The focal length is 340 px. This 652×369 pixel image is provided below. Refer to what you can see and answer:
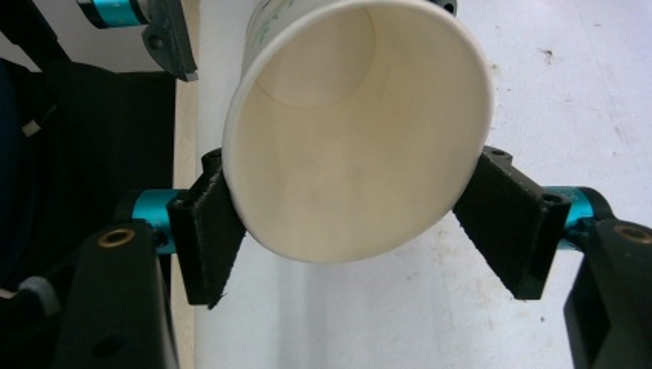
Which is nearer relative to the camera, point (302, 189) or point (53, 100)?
point (302, 189)

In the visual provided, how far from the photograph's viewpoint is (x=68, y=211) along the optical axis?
278mm

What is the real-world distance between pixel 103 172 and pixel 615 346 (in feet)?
1.16

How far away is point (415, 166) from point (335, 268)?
0.10 meters

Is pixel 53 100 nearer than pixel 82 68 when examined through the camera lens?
Yes

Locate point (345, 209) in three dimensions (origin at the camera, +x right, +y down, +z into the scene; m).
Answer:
(0.006, 0.009, 0.111)

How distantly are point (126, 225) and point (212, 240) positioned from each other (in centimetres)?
1.9

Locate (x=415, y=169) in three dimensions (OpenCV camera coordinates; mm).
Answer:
(29, -5, 109)

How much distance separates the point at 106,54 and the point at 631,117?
1037mm

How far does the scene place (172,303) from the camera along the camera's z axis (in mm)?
182

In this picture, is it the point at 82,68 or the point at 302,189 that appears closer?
the point at 302,189

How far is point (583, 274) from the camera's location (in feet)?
0.23

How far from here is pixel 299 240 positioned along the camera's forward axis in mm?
99

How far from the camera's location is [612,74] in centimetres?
25.5

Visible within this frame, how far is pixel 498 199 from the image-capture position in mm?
89

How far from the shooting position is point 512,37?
0.26 m

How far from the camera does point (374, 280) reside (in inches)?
7.59

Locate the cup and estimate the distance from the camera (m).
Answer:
[357,131], 0.134 m
